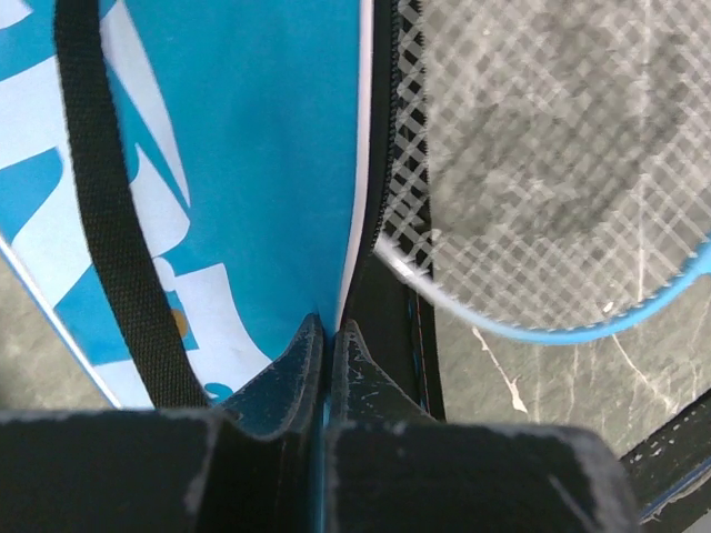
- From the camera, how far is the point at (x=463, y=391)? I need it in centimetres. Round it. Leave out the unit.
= 31
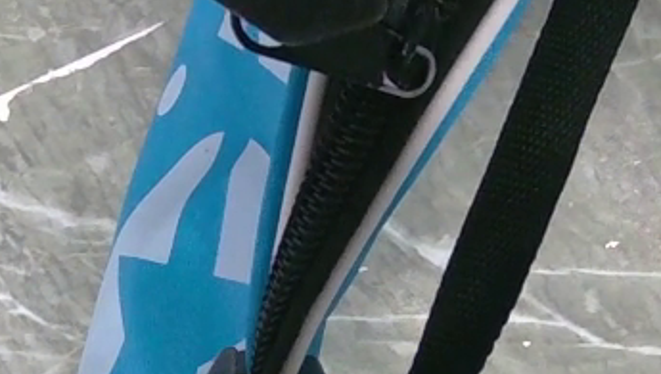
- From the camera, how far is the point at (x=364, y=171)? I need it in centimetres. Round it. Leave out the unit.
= 11
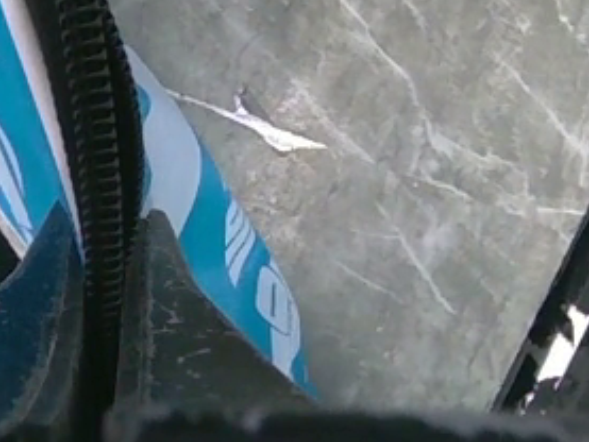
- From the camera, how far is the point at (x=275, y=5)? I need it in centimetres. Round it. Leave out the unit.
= 29
